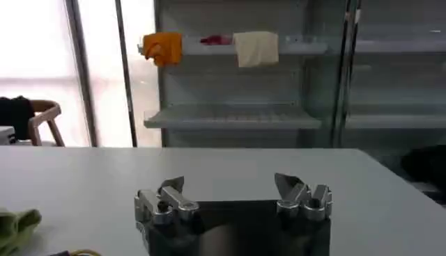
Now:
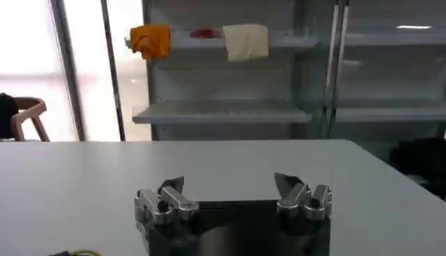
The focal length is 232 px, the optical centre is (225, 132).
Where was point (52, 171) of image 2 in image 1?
[72, 177]
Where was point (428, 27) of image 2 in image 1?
[439, 31]
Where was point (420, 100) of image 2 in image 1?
[433, 106]
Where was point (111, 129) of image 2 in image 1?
[123, 132]
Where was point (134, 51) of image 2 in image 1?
[146, 58]
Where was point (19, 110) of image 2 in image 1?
[36, 113]
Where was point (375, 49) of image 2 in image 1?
[386, 55]
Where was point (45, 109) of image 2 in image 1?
[60, 112]
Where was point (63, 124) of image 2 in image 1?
[76, 126]
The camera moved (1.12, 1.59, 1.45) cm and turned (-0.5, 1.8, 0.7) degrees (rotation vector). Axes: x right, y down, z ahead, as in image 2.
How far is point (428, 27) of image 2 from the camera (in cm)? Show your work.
In image 1: (439, 31)
Lens distortion: small
Corrected for the turn = (439, 31) rotated by (0.5, -1.8, -0.7) degrees = (425, 29)
Shift in x = 425 − 428 = -3 px, too small to triangulate
Depth by eye ≈ 137.5 cm
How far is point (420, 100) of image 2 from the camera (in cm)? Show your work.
In image 1: (433, 106)
Lens distortion: small
Corrected for the turn = (433, 106) rotated by (0.5, -1.8, -0.7) degrees = (420, 102)
Shift in y = 102 − 100 = 2 px, too small to triangulate
Depth by eye ≈ 146.4 cm
